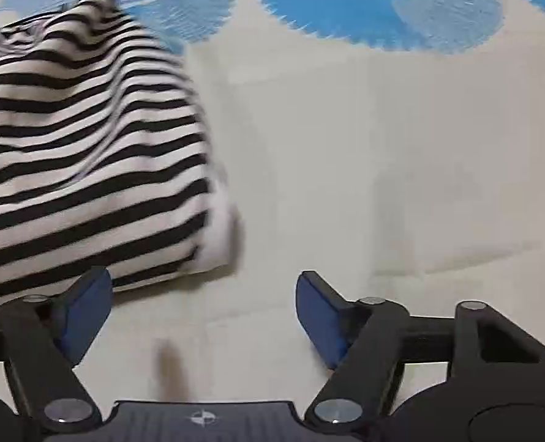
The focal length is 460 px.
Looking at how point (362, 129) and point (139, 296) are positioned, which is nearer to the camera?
point (139, 296)

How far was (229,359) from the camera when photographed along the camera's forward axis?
0.213 meters

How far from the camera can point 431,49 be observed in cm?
36.0

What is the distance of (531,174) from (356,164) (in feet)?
0.413

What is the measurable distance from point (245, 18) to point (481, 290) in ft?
1.012

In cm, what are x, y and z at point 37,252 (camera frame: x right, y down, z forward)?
(-10.6, 1.7, 18.9)

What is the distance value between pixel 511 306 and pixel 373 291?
80 mm

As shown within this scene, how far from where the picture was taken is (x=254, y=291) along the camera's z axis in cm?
23.5

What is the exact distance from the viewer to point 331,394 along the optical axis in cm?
6.7

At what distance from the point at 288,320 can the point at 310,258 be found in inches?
1.49

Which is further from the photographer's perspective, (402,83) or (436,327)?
(402,83)

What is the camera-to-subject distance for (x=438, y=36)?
37.3cm

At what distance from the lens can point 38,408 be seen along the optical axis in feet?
0.184

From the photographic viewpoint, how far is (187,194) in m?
0.215

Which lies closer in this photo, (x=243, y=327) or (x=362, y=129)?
(x=243, y=327)

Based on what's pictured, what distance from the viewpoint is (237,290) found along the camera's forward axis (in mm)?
235

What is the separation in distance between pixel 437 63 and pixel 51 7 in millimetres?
416

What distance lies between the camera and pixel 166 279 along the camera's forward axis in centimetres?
22.3

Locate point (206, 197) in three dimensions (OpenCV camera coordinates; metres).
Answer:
(-0.032, -0.011, 0.219)

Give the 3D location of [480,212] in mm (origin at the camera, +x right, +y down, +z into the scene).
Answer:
(128, -2, 261)

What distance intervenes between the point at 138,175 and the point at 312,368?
12.3 cm

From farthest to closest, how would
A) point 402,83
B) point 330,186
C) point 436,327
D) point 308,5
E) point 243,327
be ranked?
point 308,5, point 402,83, point 330,186, point 243,327, point 436,327

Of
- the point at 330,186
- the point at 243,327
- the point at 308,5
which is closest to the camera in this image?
the point at 243,327
